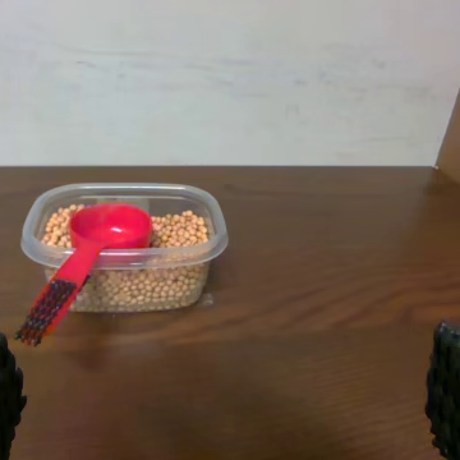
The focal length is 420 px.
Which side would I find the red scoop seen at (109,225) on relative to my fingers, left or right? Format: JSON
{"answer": "left"}
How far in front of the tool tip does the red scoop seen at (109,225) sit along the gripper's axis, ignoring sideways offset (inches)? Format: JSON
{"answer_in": 9.5}
